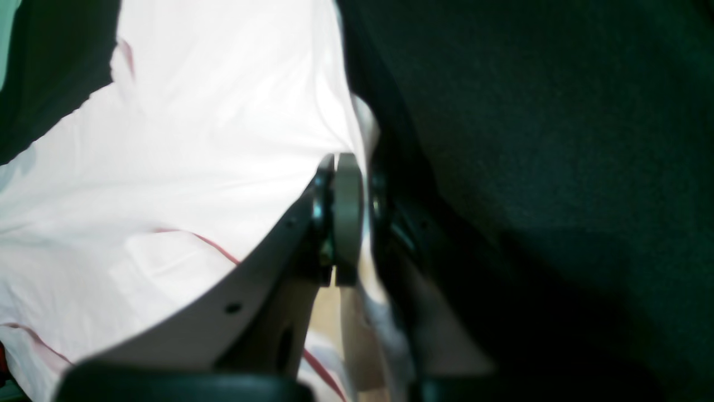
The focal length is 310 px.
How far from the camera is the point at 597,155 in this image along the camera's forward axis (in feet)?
0.378

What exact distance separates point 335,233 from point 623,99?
0.380ft

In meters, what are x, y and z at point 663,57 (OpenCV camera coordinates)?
(0.107, -0.051, 0.105)

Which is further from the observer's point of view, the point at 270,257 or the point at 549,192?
the point at 549,192

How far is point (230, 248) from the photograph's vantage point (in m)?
0.176

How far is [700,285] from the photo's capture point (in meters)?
0.104

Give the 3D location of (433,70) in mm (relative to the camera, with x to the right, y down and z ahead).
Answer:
(35, -60, 140)

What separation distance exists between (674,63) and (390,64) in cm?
10.6

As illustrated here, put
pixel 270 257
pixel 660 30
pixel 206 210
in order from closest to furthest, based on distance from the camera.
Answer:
pixel 270 257
pixel 660 30
pixel 206 210

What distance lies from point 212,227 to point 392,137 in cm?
11.9

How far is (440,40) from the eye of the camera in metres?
0.138

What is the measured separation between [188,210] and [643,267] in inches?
8.94

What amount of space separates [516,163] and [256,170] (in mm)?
129

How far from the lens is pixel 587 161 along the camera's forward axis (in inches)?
4.59

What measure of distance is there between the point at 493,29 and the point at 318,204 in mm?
108

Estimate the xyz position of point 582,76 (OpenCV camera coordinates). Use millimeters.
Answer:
(86, -48, 116)

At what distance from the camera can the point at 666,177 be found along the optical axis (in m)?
0.107

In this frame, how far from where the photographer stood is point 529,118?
0.409 feet

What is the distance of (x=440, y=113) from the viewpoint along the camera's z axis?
0.459 ft

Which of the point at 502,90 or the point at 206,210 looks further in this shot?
the point at 206,210

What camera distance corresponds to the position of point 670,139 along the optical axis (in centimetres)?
10.6

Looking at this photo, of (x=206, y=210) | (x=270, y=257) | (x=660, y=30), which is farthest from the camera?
(x=206, y=210)
